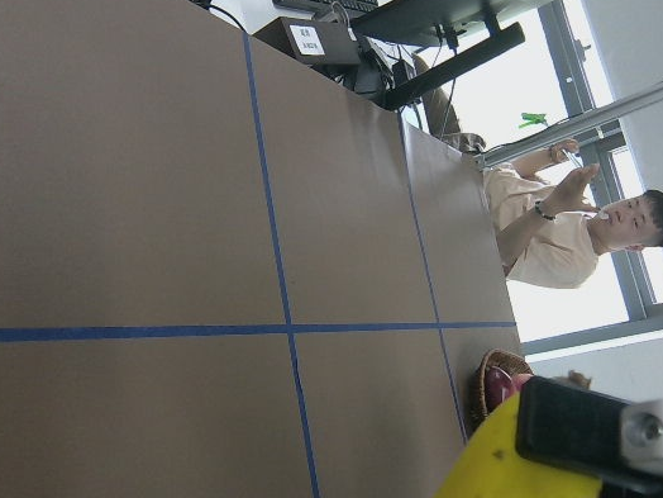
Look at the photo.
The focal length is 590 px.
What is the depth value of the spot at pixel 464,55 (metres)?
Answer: Roughly 1.149 metres.
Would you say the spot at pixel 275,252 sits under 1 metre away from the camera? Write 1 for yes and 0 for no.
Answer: 1
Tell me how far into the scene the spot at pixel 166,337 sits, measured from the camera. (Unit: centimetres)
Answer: The depth is 53.9 centimetres.
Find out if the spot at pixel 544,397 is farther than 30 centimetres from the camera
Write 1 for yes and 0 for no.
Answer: 0
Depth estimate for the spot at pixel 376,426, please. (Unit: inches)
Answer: Maybe 30.2 inches.
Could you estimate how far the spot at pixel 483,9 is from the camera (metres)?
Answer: Roughly 1.105 metres.
